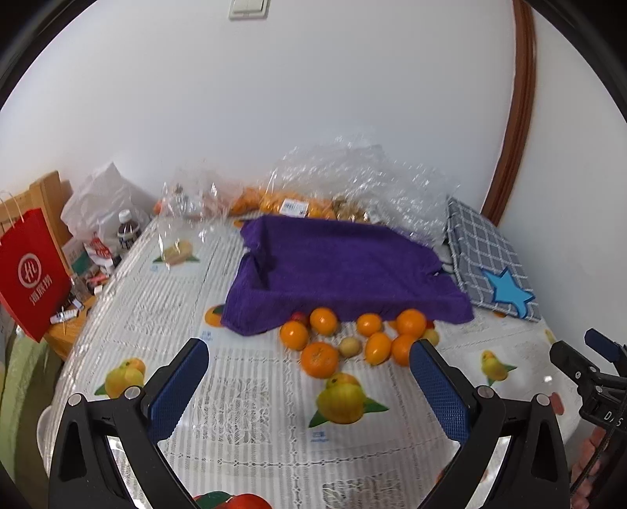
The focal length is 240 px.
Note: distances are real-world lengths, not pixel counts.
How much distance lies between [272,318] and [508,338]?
0.410 m

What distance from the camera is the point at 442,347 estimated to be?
295 millimetres

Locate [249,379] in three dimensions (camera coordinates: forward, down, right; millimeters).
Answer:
(235, 115, -64)

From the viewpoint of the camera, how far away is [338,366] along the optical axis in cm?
26.3

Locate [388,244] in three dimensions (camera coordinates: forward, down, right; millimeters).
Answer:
(469, -55, 160)

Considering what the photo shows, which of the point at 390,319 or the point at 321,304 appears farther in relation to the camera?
the point at 390,319

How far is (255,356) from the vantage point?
0.844 ft

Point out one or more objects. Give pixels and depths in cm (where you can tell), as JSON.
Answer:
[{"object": "purple towel", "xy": [337, 269], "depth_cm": 39.4}, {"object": "blue star", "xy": [510, 291], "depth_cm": 38.0}, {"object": "red paper bag", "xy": [31, 269]}]

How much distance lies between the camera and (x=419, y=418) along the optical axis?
212mm

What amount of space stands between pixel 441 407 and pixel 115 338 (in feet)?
1.130

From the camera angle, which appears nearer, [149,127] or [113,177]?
[113,177]

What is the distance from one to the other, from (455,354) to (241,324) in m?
0.297

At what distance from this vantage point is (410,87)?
0.431m

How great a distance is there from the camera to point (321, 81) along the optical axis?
0.426 m

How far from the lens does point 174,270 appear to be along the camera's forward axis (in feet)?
1.134

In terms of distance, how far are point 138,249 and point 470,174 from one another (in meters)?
0.892

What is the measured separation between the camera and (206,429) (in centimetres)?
18.1

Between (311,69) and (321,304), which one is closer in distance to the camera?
(321,304)
